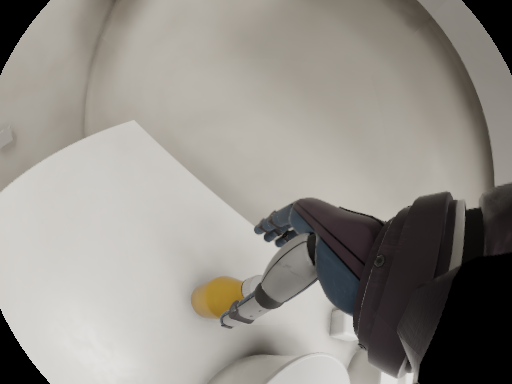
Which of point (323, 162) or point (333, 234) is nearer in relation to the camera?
point (333, 234)

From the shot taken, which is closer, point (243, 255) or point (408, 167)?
point (243, 255)

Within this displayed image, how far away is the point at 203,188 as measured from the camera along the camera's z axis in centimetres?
42.2

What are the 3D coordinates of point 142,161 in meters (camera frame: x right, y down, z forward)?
(-0.274, -0.074, 0.342)

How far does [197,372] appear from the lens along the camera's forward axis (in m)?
0.150

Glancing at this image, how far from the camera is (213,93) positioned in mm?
491

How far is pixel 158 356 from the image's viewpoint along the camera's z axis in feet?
0.455

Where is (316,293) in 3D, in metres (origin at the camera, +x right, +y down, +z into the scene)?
(0.185, 0.310, 0.431)

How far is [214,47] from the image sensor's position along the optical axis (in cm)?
40.1

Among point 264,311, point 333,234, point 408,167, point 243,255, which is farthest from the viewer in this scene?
point 408,167

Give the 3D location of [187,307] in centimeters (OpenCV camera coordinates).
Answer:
(-11.7, 19.8, 22.7)

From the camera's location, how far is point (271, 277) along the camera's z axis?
0.076 m

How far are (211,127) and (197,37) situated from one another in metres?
0.352

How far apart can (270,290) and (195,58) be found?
661mm

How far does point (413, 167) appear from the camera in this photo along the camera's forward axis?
1.325ft

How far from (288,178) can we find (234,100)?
12.59 inches

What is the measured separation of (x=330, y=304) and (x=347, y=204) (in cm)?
35.8

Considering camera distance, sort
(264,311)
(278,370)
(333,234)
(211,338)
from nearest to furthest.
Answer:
(333,234)
(264,311)
(278,370)
(211,338)

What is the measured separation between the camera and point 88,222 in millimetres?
190

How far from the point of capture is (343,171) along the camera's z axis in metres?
0.504

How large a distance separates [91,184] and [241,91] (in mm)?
478

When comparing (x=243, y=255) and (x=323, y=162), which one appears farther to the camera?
(x=323, y=162)

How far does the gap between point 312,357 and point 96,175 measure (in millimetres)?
512
